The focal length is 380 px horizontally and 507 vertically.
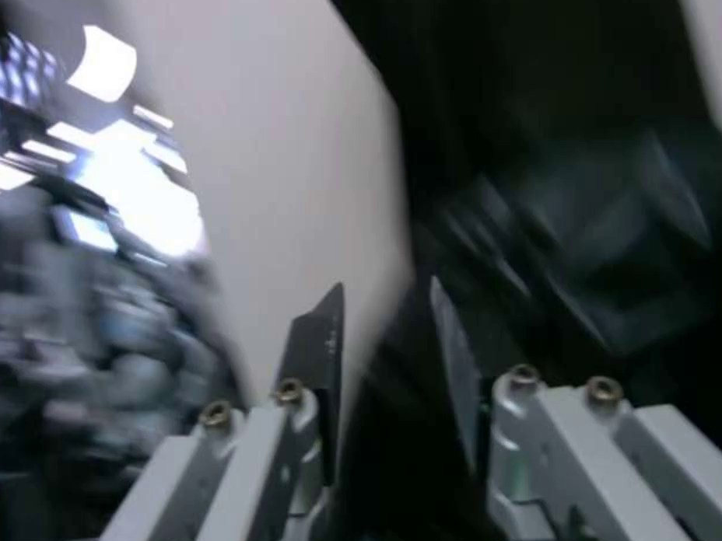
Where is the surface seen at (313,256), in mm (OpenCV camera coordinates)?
(-75, -17, 595)

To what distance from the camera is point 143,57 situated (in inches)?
25.74

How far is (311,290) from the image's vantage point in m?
0.617

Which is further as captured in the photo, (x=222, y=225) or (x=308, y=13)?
(x=222, y=225)

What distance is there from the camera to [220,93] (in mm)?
592

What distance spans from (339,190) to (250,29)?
0.212m

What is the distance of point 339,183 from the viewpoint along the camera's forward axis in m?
0.535

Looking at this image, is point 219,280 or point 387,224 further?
point 219,280

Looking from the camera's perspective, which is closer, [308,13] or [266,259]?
[308,13]

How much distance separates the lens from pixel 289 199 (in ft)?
1.919

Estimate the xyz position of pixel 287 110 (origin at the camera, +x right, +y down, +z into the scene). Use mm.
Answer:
(-105, -171, 541)

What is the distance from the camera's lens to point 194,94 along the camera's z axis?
621mm

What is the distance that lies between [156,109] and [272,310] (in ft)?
1.111

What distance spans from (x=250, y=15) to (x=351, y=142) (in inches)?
7.82

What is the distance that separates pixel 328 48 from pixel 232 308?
1.359ft

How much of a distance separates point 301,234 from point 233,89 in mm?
193

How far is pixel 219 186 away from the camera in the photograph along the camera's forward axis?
649 millimetres

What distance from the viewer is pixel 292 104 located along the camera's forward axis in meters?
0.535

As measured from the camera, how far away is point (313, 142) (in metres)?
0.536

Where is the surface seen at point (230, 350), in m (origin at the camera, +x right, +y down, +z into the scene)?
(-0.260, 0.119, 0.755)

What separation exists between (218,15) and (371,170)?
0.291 meters
